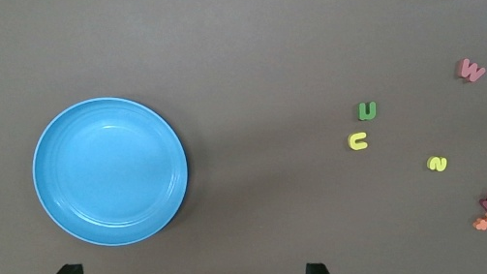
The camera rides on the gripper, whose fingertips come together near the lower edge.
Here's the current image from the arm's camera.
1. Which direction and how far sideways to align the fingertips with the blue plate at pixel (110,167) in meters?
0.136 m to the left.
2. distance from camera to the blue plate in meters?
0.502 m.
